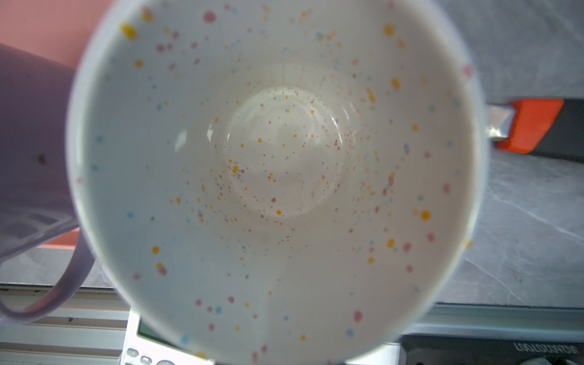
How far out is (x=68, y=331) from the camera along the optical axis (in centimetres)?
18.4

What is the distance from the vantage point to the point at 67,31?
13.2 centimetres

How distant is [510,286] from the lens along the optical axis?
148 millimetres

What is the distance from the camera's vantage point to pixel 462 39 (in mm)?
122

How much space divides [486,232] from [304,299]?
15.1 cm

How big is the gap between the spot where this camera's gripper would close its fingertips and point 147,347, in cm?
14.5

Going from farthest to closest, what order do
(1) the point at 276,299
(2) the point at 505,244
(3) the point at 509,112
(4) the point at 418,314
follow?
(2) the point at 505,244 > (3) the point at 509,112 > (1) the point at 276,299 > (4) the point at 418,314

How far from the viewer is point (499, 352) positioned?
0.505 ft

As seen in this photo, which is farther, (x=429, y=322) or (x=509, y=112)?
(x=429, y=322)

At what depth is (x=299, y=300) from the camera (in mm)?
71

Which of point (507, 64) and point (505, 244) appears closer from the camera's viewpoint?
point (507, 64)

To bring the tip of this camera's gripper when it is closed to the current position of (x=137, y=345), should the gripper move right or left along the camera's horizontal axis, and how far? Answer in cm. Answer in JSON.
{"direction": "left", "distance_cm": 11.5}

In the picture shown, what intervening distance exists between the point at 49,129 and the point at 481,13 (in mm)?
220

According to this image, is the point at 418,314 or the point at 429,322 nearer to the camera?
the point at 418,314

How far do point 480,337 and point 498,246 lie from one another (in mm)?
68

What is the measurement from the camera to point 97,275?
0.558 ft

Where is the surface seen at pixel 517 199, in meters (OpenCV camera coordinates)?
(0.156, 0.014, 0.137)

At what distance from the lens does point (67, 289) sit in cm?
11.4

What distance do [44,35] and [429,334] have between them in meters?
0.34

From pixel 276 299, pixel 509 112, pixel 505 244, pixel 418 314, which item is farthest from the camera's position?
pixel 505 244

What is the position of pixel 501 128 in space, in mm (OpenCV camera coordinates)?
(129, -27, 122)

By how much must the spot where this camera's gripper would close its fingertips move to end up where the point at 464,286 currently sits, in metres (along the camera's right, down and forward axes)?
(0.133, 0.025, 0.056)

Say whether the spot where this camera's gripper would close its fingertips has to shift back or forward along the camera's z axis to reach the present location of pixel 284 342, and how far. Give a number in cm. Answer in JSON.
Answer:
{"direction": "back", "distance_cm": 3.6}

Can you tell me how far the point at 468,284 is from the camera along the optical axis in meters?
0.15

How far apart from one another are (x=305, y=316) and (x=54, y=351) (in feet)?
0.90

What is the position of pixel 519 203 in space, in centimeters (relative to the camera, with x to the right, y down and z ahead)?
(15.7, 1.7, 13.7)
